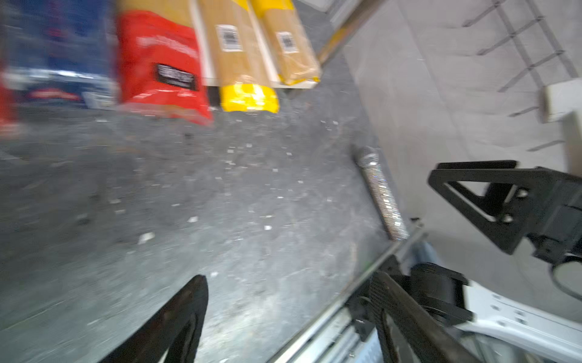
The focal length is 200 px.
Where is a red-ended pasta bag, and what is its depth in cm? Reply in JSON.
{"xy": [162, 87], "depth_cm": 19.3}
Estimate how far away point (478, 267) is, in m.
0.557
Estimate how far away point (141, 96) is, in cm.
18.4
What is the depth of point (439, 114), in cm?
56.2
